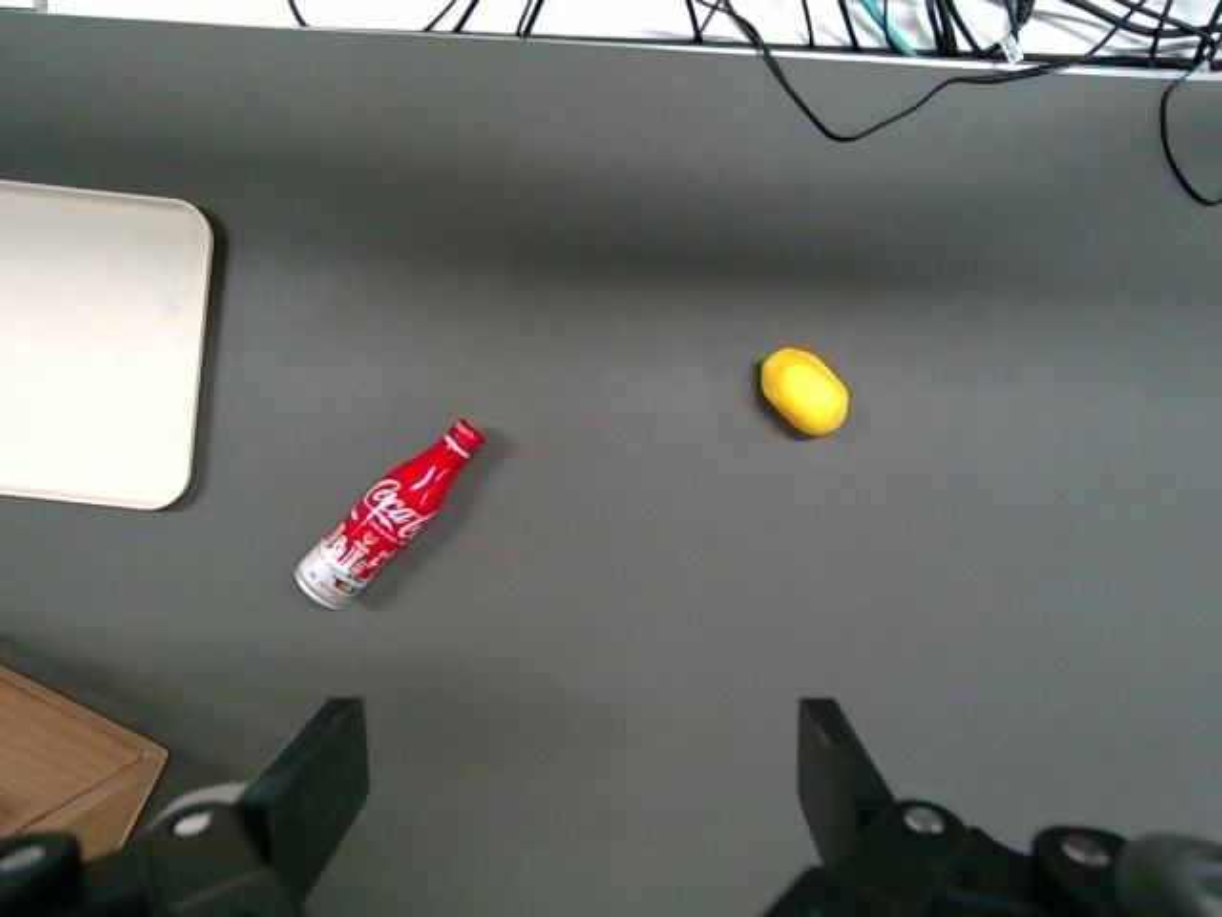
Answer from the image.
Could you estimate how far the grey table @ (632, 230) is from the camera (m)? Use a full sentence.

Relative to the camera, the grey table @ (632, 230) sits at a depth of 0.643 metres.

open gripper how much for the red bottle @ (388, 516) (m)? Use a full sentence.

The true width of the red bottle @ (388, 516) is 0.052 metres.

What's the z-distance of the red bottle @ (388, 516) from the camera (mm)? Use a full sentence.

From where the picture was taken, the red bottle @ (388, 516) is about 585 millimetres away.

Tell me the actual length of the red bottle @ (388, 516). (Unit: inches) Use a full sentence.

The real-world length of the red bottle @ (388, 516) comes to approximately 7.8 inches.

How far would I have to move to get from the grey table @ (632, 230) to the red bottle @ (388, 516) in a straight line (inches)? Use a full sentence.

The estimated distance from the red bottle @ (388, 516) to the grey table @ (632, 230) is 12.6 inches.

